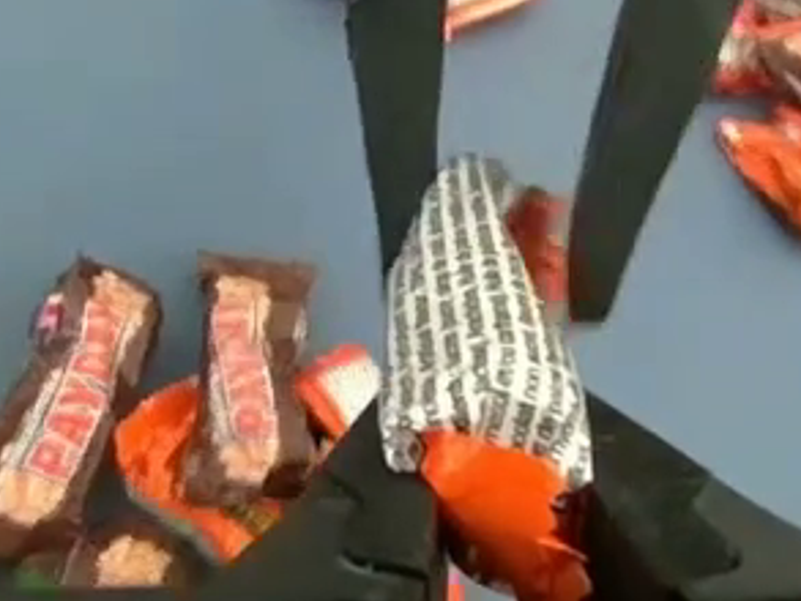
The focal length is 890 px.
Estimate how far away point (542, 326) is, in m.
0.090
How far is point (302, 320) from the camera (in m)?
0.291
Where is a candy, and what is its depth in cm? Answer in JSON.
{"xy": [39, 452], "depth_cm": 23.0}
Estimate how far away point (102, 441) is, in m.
0.241
